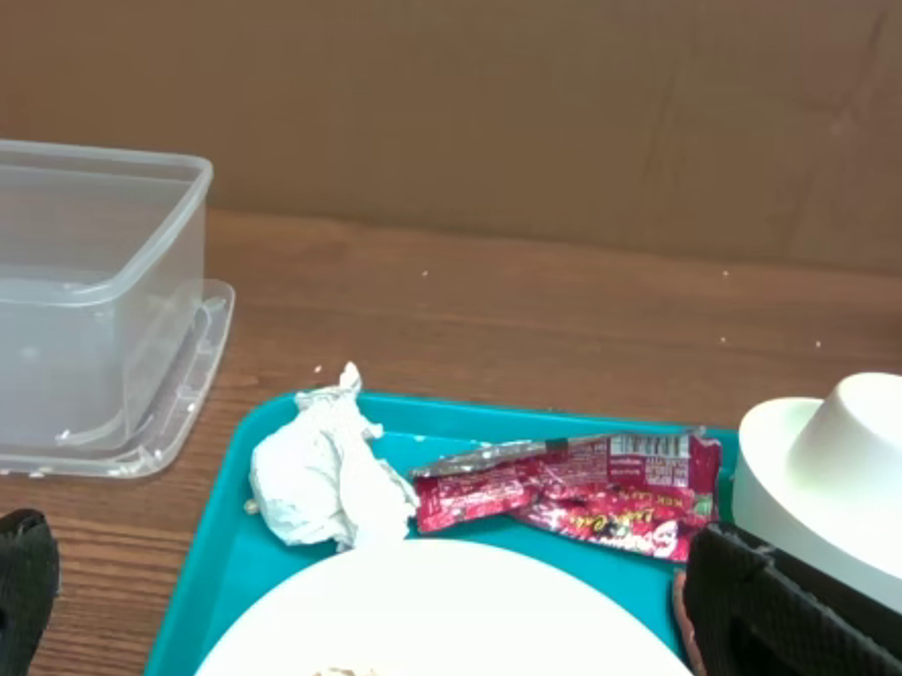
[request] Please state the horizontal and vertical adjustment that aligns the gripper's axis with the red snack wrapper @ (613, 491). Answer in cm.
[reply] right: 11.1 cm and down: 13.6 cm
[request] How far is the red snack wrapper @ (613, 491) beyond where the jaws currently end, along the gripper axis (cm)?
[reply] approx. 16.7 cm
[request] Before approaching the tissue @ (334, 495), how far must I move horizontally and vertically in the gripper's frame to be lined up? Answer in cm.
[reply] left: 1.6 cm and down: 12.4 cm
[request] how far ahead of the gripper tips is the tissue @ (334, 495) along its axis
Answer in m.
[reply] approx. 0.151 m
